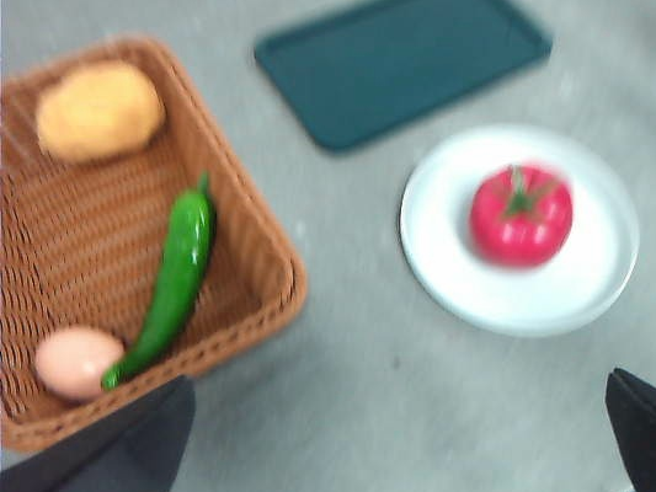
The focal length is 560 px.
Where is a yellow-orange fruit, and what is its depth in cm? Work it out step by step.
Position in the image: (102, 107)
Edge pixels: (89, 64), (108, 158)
Size in the image = √((108 - 89)² + (158 - 64)²) = 96 px
True size ≈ 7.3 cm
Distance = focal length · true size / size in the image = 560 · 7.3 / 96 = 42.6 cm
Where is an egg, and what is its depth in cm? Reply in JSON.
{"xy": [75, 362], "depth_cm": 34.4}
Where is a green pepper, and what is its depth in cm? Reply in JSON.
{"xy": [179, 273], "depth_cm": 38.7}
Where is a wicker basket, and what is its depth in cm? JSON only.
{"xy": [265, 266], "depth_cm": 38.7}
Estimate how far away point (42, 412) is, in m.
0.336
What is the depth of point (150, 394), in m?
0.111
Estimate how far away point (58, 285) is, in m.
0.409
